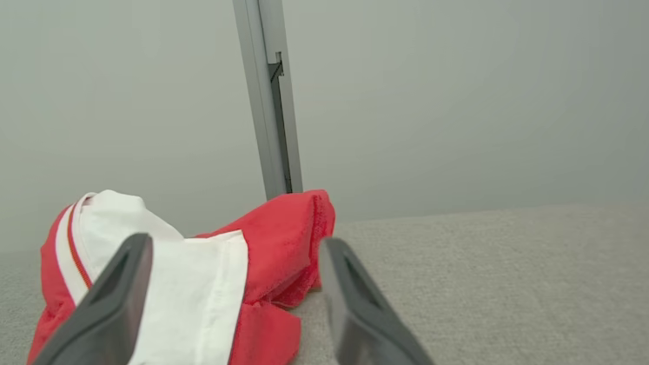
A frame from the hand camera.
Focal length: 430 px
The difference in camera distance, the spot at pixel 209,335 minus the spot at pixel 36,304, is -11.3 cm.
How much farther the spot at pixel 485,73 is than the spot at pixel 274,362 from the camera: 41.8 cm.
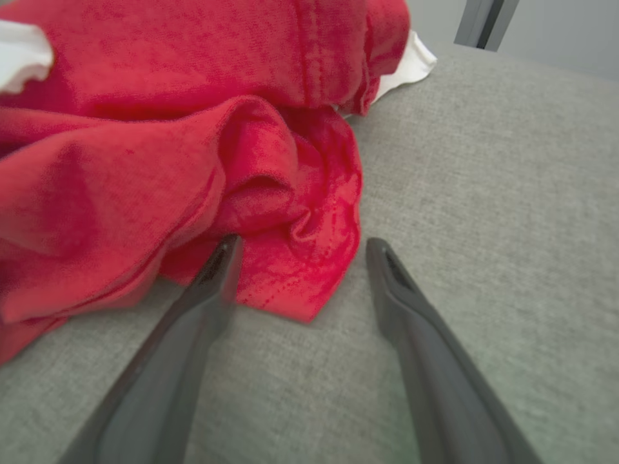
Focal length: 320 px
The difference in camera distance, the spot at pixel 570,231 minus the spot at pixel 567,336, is 2.2 cm.
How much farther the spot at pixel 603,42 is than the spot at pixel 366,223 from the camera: 26.9 cm.
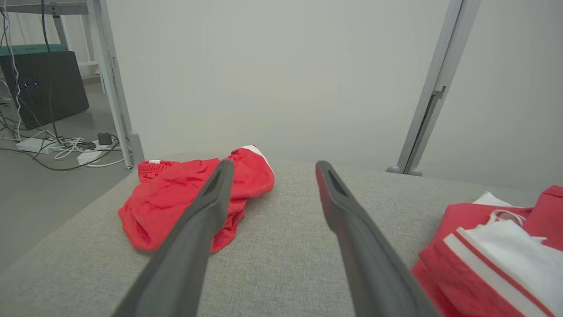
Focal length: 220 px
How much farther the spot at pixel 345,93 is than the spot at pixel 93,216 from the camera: 35.0 cm.
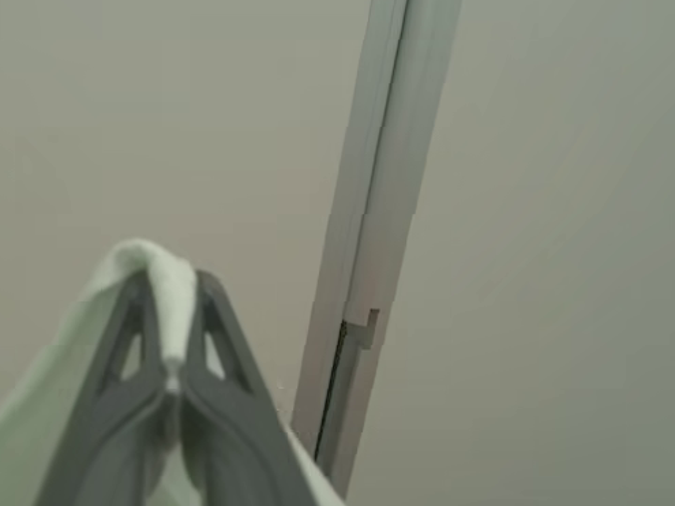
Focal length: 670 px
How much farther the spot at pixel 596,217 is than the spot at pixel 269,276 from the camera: 10.7 cm.
